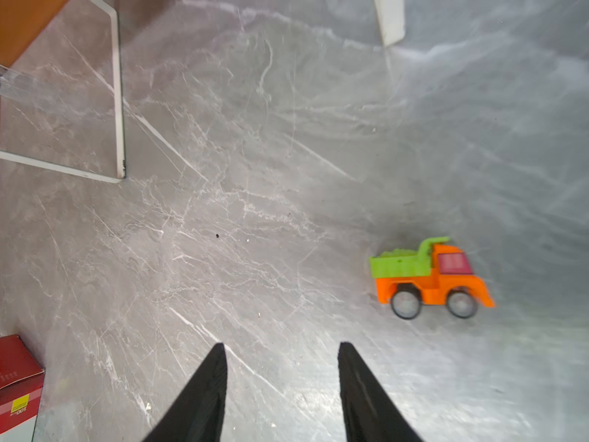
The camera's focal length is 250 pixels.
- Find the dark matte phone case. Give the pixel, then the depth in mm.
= Dark matte phone case not found
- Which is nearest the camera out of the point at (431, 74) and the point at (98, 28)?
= point at (431, 74)
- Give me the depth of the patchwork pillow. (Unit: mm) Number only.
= Not in this picture
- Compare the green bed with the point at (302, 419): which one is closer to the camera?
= green bed
